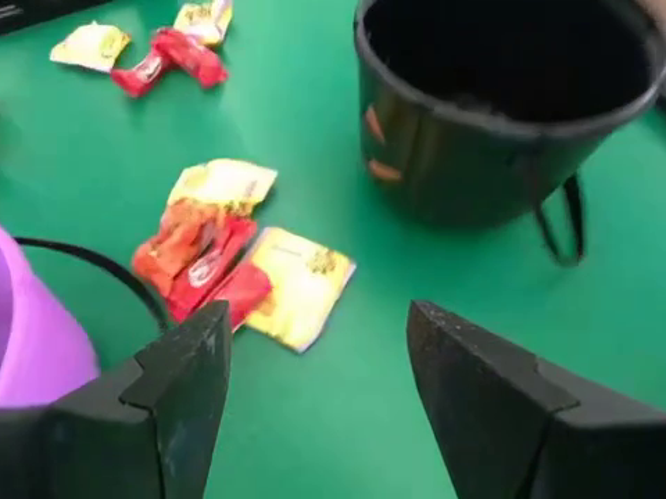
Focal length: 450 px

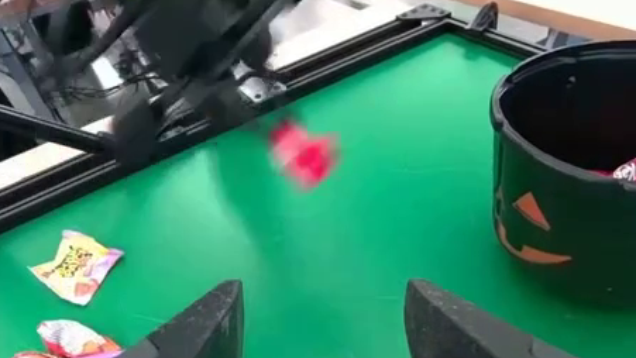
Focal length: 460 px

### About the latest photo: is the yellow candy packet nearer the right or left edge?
Left.

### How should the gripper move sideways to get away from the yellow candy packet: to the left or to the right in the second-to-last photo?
Right.

